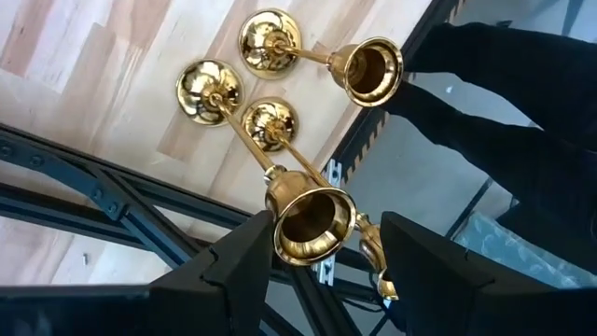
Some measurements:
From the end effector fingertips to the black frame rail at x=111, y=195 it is 22.6 centimetres.
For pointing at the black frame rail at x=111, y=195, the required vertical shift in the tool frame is down.
